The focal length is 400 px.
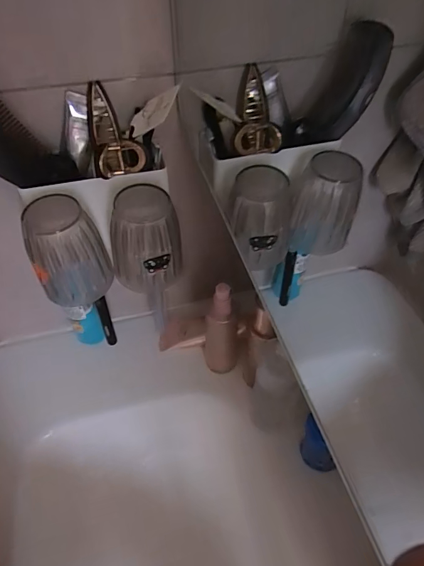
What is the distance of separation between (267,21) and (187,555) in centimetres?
62.9

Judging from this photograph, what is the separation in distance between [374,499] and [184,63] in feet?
1.944

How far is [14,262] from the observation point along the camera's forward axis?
0.531 meters

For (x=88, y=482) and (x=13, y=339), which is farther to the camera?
(x=13, y=339)

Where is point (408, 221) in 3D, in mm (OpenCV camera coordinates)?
(270, -84, 557)

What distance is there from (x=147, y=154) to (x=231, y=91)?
11.3cm

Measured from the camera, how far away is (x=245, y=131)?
0.401m

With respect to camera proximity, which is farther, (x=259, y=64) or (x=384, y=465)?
(x=384, y=465)

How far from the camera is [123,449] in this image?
562 millimetres

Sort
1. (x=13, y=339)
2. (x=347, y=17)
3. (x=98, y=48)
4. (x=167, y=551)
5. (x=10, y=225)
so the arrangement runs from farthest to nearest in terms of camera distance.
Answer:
(x=13, y=339)
(x=167, y=551)
(x=10, y=225)
(x=347, y=17)
(x=98, y=48)

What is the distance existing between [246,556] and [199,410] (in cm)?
19.4

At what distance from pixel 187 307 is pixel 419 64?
1.480 feet

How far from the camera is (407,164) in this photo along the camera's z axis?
21.08 inches

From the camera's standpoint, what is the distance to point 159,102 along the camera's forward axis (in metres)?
0.378

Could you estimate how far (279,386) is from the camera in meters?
0.438

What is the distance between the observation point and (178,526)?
551 millimetres

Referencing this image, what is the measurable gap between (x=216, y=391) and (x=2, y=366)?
12.41 inches

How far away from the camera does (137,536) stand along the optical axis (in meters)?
0.543

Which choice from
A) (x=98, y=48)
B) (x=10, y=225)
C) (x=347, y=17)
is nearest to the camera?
(x=98, y=48)

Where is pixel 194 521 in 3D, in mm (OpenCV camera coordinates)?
(-24, 325, 553)

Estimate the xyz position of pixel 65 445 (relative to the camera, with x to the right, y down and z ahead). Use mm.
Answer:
(-196, 217, 541)

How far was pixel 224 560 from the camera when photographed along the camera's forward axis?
0.532 metres

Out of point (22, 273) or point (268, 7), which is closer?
point (268, 7)
